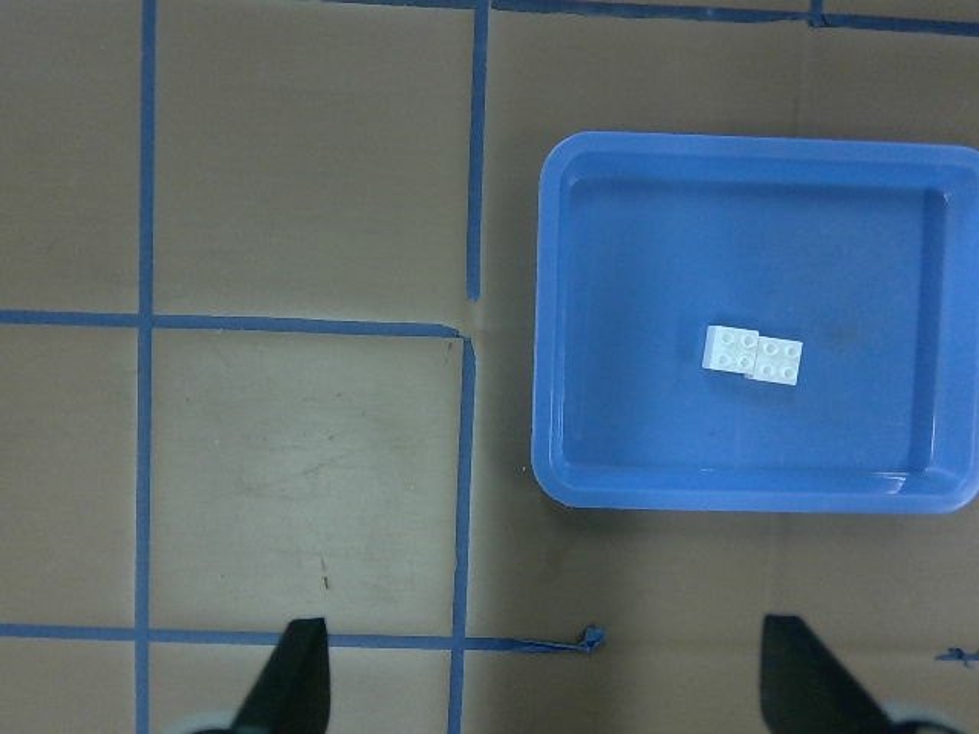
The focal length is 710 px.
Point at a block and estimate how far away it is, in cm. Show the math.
Position in the image: (728, 350)
Edges: (706, 346), (754, 353)
Span in the image = √((754 − 706)² + (353 − 346)²) = 49 px
Actual span ≈ 3.5 cm
Depth = focal length × actual span / span in the image = 710 × 3.5 / 49 = 50.7 cm
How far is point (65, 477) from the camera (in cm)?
53.5
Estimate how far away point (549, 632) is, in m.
0.549
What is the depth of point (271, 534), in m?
0.541
